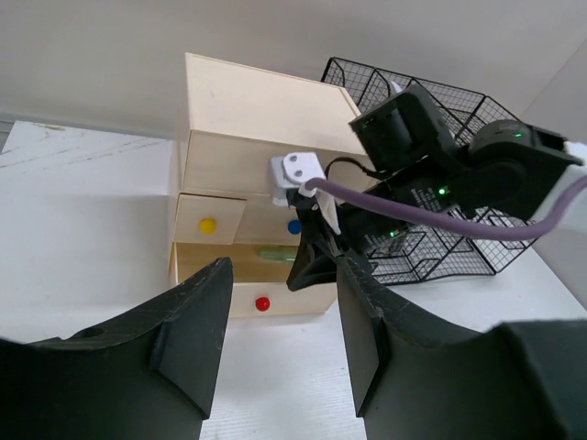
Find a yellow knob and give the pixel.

(208, 225)

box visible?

Yep.

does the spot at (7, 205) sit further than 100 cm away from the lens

Nope.

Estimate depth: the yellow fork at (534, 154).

No yellow fork in this image.

